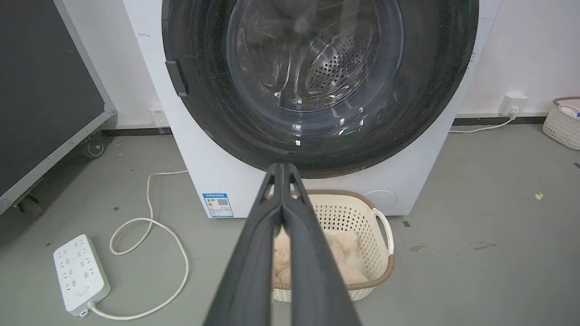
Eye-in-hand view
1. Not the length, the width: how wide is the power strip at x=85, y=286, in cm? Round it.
Approximately 11 cm.
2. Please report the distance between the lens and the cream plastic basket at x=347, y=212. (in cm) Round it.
That's 60 cm.
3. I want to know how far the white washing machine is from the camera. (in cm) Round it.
It's roughly 46 cm from the lens.
